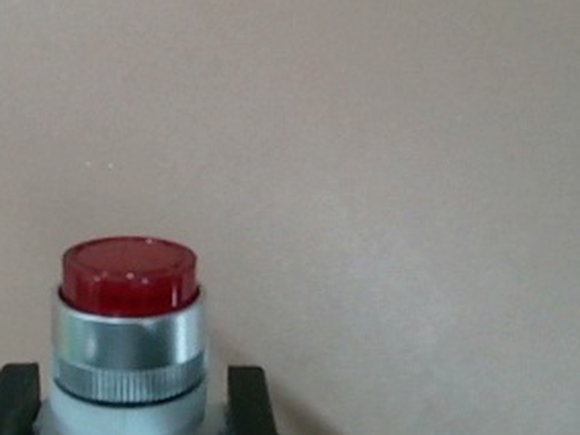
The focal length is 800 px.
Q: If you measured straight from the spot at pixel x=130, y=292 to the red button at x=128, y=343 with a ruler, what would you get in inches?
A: 0.3 inches
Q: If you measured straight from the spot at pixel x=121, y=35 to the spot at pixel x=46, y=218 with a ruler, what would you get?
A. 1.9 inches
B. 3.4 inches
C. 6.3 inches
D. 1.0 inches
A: B
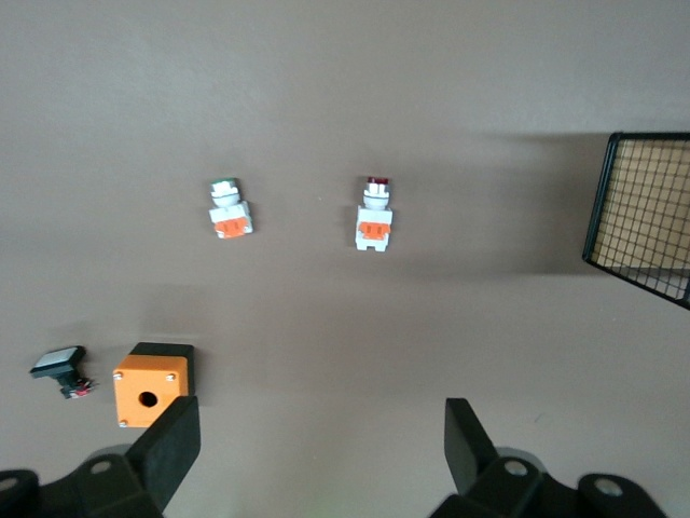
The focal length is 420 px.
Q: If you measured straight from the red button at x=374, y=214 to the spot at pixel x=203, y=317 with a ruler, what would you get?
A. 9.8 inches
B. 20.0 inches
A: A
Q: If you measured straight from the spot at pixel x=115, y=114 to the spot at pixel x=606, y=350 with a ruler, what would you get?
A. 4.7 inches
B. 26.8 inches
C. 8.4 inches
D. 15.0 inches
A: B
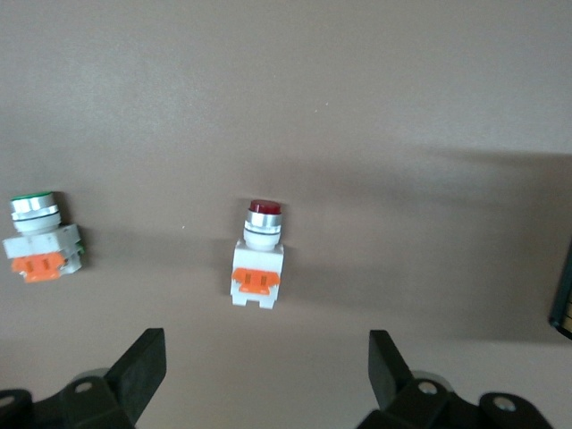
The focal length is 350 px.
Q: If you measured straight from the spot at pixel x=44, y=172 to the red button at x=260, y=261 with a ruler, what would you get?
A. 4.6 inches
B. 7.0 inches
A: B
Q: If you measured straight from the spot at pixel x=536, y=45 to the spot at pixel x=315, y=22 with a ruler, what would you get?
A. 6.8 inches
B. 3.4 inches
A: A
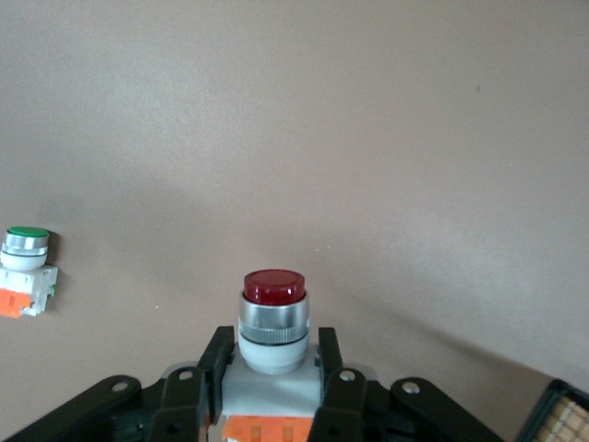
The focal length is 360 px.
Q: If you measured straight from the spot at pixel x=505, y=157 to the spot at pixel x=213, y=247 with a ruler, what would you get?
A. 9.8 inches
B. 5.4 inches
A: A
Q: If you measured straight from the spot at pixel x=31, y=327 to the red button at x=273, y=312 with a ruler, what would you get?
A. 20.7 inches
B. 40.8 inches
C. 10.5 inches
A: C
